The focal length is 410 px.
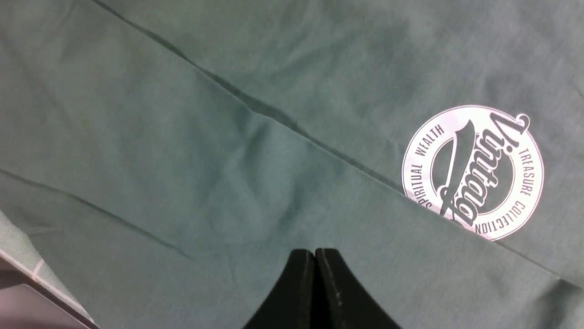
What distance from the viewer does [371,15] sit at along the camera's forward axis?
0.258 metres

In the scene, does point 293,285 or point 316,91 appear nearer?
point 293,285

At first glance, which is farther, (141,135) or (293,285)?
(141,135)

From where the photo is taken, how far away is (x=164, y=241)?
266mm

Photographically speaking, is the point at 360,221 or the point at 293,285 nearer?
the point at 293,285

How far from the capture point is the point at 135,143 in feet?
0.882

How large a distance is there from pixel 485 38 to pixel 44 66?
0.280 meters

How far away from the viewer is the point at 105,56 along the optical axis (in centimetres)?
26.9

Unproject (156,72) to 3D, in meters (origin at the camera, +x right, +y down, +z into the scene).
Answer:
(-0.093, -0.064, 0.268)

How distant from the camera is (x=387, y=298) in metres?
0.253

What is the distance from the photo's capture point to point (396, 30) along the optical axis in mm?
256

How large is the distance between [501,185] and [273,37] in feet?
0.547

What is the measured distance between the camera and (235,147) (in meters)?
0.264

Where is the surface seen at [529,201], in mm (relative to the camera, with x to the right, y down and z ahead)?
(136, 17, 248)

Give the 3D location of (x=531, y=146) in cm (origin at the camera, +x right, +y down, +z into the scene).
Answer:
(13.8, -1.5, 24.9)

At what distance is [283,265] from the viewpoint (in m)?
0.257

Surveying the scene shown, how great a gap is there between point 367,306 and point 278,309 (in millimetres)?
18

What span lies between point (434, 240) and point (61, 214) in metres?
0.237

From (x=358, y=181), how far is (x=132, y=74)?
0.525ft

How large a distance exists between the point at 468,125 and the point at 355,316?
203 mm

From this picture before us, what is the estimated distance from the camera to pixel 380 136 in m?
0.255
